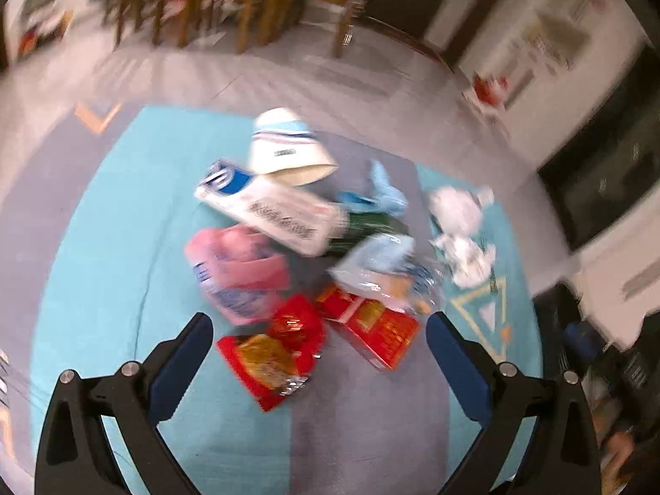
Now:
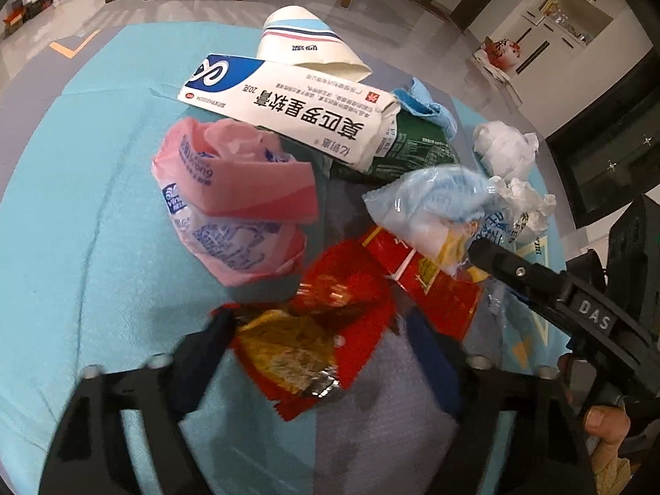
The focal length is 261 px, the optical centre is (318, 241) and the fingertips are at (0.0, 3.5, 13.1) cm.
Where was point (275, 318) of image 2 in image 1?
[259, 340]
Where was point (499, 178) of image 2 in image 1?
[448, 237]
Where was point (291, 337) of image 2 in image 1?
[268, 353]
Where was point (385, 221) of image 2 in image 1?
[339, 282]
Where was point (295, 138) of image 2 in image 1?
[275, 236]
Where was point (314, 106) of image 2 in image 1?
[286, 215]
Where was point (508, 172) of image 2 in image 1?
[456, 230]
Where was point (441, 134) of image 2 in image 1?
[383, 219]
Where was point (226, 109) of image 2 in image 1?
[230, 211]
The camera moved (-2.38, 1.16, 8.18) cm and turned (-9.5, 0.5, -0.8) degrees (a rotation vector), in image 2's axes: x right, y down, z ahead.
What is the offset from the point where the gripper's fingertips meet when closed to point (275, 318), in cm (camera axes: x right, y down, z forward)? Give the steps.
Match in image 1: (259, 340)
Lens distortion: too large to triangulate
Depth ~ 11.3 cm
Right of the camera ~ -1.9 cm
Down from the camera ~ 3.5 cm
Offset = (right, down, depth) - fingertips = (-1.9, 3.5, 11.3) - (0.0, 3.5, 13.1) = (-1.9, 0.0, -1.8) cm
Is that point where the fingertips would close? yes
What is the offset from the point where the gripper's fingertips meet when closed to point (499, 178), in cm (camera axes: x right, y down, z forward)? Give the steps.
Match in image 1: (448, 237)
Lens distortion: too large to triangulate
Depth ~ 21.2 cm
Right of the camera ~ 18.4 cm
Down from the camera ~ -6.3 cm
Offset = (right, down, depth) - fingertips = (18.4, -6.3, 21.2) - (0.0, 3.5, 13.1) = (18.4, -9.8, 8.1) cm
Is that point where the fingertips would close? no
